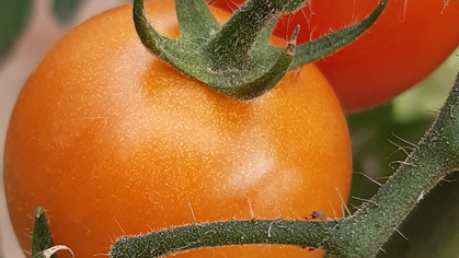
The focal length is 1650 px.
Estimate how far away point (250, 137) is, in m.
0.158
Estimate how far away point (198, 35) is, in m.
0.159
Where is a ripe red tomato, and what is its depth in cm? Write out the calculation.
Position in the image: (170, 169)
Edges: (13, 112), (336, 215)
Apparent span = sqrt((336 - 13)**2 + (215 - 112)**2) = 339 px
Physical span ~ 3.3 cm
Depth = focal length * physical span / apparent span = 1650 * 3.3 / 339 = 16.1 cm
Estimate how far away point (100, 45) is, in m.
0.162
